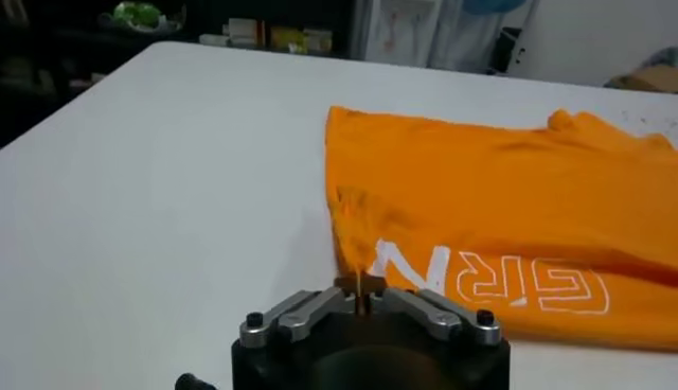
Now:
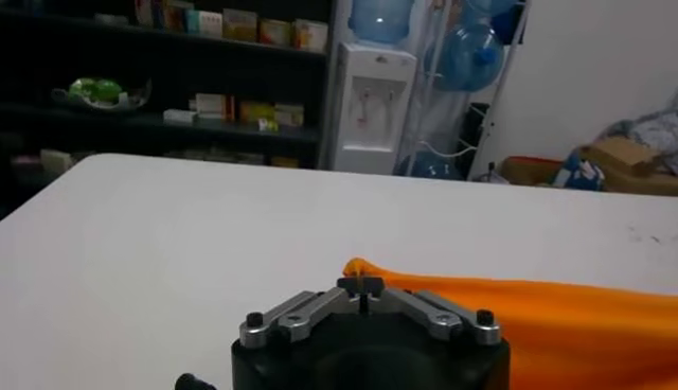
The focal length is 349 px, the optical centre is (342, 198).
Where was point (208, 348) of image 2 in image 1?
[263, 147]
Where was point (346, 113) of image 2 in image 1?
[374, 36]
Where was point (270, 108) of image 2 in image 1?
[299, 34]
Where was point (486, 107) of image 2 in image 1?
[518, 32]
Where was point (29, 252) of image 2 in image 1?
[131, 95]
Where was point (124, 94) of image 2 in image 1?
[163, 17]
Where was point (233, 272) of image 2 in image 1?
[278, 113]
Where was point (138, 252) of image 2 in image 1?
[207, 99]
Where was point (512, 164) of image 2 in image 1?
hidden
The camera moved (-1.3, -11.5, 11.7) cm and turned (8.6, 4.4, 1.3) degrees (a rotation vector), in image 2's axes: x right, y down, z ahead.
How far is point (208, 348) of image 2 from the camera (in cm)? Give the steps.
In image 1: (263, 147)
Lens distortion: small
Without the rotation = (263, 147) rotated by (-8.6, -4.4, -1.3) degrees = (235, 201)
Shift in y = 201 - 348 = -147 px
Pixels from centre = 201 - 198 = 3 px
Depth = (focal length * move down - pixels from centre * move ahead) / shift = (349 * (-11.5) - 3 * 11.7) / (-147) = (-4013.5 - 35.1) / (-147) = -4048.6 / (-147) = 27.5 cm
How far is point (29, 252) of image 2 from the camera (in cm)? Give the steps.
In image 1: (131, 95)
Lens distortion: small
Without the rotation = (131, 95) rotated by (-8.6, -4.4, -1.3) degrees = (98, 151)
Shift in y = 151 - 252 = -101 px
Pixels from centre = 151 - 198 = -47 px
Depth = (focal length * move down - pixels from centre * move ahead) / shift = (349 * (-11.5) - (-47) * 11.7) / (-101) = (-4013.5 - (-549.9)) / (-101) = -3463.6 / (-101) = 34.3 cm
